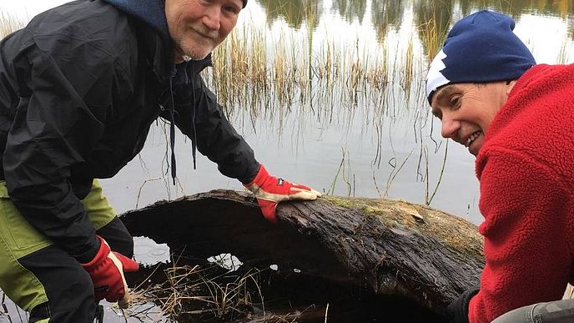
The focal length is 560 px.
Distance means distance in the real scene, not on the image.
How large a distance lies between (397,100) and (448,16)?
4.01 meters

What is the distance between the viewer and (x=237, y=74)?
7.45 metres

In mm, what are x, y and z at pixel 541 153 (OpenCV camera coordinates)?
(642, -21, 1377)

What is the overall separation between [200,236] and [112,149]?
1328 millimetres

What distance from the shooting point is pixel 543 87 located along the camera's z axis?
58.0 inches

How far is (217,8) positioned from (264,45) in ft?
17.7

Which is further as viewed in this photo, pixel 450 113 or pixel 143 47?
pixel 143 47

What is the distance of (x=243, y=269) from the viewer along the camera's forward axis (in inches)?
146

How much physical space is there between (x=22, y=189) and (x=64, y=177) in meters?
0.16

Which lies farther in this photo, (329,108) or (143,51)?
(329,108)

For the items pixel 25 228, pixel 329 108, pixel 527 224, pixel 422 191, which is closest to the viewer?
pixel 527 224

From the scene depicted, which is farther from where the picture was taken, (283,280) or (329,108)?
(329,108)

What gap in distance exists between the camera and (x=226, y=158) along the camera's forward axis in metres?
3.16

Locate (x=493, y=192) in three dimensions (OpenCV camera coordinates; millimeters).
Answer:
(564, 84, 1492)

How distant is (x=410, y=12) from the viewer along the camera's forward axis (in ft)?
38.2

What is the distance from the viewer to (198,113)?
121 inches

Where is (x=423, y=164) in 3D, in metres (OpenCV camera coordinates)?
(1.39, 0.03, 5.59)

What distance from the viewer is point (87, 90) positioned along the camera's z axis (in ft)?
6.99

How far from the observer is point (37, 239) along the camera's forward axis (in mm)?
2324

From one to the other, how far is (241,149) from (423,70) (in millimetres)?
5346

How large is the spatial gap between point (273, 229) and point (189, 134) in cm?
80

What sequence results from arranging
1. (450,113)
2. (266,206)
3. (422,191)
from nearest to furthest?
(450,113)
(266,206)
(422,191)

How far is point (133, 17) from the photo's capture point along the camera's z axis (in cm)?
228
